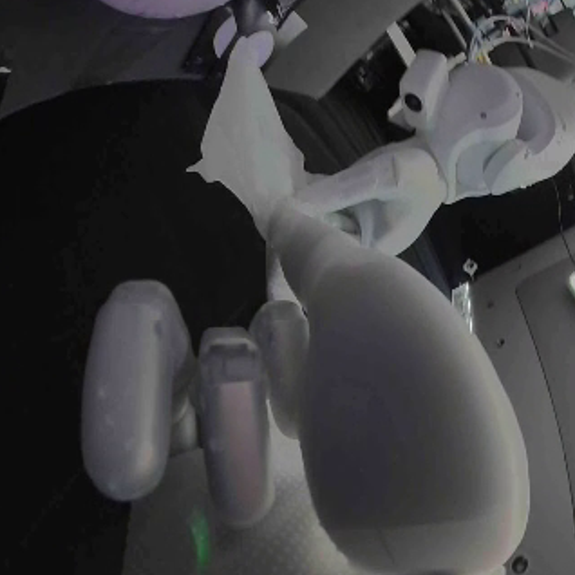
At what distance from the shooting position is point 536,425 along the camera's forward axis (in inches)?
31.51

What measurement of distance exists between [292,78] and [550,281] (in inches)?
95.53

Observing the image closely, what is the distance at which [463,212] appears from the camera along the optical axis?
6.767ft

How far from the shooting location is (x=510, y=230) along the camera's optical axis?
6.051 ft

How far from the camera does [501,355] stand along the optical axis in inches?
51.02

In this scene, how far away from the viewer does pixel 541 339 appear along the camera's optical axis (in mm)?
1089

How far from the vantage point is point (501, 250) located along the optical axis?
1.946 m

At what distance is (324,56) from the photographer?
0.485 metres

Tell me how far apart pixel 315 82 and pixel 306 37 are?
0.177 meters

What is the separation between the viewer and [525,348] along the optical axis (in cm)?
116.5

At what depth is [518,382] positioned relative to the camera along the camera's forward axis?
1.062 m

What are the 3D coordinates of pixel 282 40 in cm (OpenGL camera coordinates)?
(-2.5, 37.4, -37.7)

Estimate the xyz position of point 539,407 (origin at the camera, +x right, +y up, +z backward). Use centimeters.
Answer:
(146.0, -56.5, -84.0)

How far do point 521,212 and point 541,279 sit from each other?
70.3 centimetres

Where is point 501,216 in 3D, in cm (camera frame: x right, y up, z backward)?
(221.1, 65.4, -186.1)
